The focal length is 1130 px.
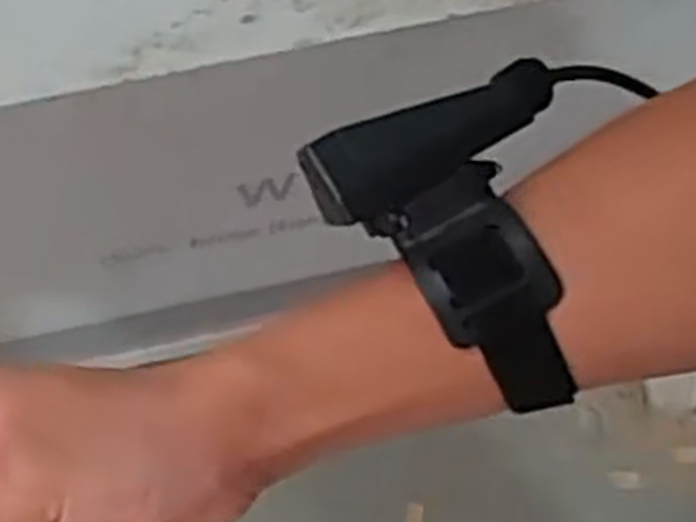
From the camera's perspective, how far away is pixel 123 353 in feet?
3.449

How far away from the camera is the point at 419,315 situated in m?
0.349

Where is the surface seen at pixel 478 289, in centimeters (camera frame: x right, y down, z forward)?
(3.7, 0.8, 33.8)

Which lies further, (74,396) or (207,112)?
(207,112)

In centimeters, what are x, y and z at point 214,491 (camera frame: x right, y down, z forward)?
(-4.1, 7.1, 34.9)

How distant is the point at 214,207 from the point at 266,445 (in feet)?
1.915

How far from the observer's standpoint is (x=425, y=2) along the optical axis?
0.800 m

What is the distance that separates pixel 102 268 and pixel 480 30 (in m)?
0.371

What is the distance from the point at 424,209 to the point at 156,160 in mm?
521

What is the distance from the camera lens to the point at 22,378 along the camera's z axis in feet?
1.145

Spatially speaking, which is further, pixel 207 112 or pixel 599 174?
pixel 207 112

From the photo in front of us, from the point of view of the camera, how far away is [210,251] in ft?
3.155

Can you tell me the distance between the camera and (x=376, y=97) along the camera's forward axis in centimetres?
84.4

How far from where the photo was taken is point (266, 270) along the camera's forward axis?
3.295 feet

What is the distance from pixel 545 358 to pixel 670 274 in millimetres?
42

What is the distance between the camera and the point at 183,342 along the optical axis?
1.080 m

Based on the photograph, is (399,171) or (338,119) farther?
(338,119)

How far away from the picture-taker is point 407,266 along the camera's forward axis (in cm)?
35.0

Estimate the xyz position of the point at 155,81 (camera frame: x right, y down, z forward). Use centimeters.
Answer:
(-13.3, -12.5, 77.0)

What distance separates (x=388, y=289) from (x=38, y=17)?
519 millimetres

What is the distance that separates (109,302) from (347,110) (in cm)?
29.9
